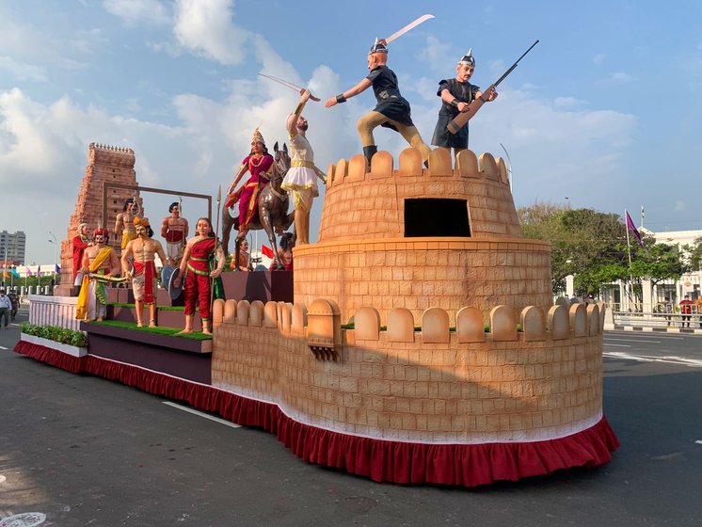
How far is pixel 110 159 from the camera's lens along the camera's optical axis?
92.9 ft

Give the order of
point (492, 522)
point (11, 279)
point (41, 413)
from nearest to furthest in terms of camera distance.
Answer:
point (492, 522), point (41, 413), point (11, 279)

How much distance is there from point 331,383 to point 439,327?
1.49 m

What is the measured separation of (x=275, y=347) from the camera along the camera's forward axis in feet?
24.6

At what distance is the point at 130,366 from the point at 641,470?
9757mm

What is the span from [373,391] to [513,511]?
1831 mm

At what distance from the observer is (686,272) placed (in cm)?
3700

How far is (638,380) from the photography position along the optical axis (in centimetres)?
1195

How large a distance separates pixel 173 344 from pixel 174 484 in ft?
13.1

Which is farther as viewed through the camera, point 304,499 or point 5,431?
point 5,431

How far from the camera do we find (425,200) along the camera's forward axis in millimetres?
6898

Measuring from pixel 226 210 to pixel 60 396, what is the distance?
5.27 meters

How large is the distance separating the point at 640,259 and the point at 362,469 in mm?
33582

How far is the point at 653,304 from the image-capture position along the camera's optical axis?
118 ft

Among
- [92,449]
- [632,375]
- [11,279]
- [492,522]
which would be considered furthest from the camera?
[11,279]

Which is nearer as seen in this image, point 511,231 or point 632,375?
point 511,231

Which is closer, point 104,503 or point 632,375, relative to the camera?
point 104,503

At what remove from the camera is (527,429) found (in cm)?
551

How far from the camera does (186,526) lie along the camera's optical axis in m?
4.58

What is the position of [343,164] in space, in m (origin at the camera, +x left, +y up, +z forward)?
(0.11, 1.48, 7.43)

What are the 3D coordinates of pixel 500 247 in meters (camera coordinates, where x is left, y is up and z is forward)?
(-1.85, 0.20, 6.20)

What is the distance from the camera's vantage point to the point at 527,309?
5.57m

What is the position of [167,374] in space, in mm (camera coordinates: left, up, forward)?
(3643, -2189, 9875)
